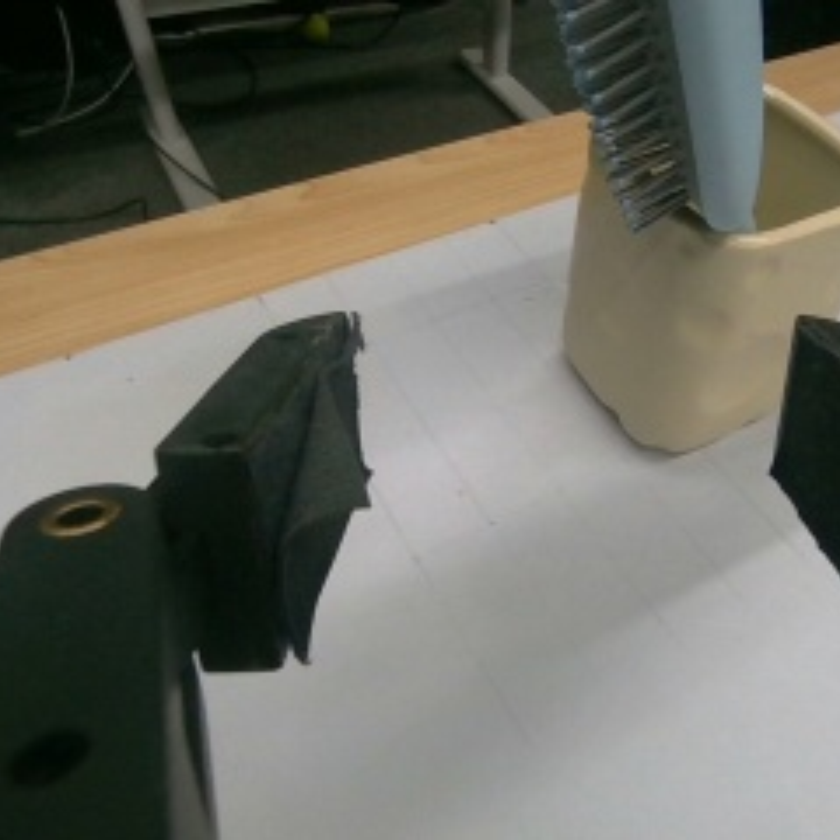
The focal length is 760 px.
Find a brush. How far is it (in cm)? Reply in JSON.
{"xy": [663, 54], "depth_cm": 16.2}
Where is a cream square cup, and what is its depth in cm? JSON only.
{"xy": [687, 295], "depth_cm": 23.1}
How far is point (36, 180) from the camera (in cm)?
142.9
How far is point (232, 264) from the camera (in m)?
0.375
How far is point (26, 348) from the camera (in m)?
0.331
